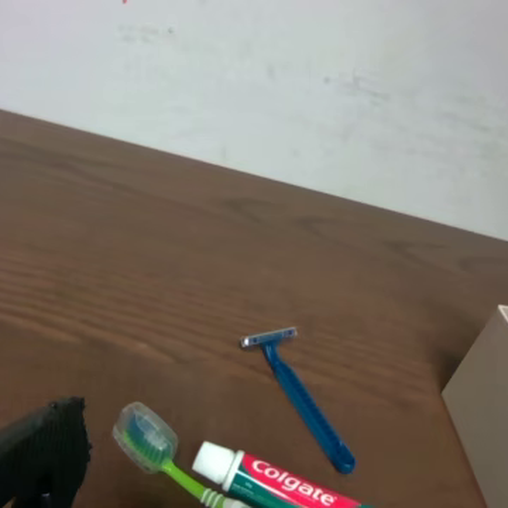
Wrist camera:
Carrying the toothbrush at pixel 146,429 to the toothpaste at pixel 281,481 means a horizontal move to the right in the frame.
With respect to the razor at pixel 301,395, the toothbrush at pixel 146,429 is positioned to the left in the frame.
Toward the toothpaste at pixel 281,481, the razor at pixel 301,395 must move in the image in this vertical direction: down.
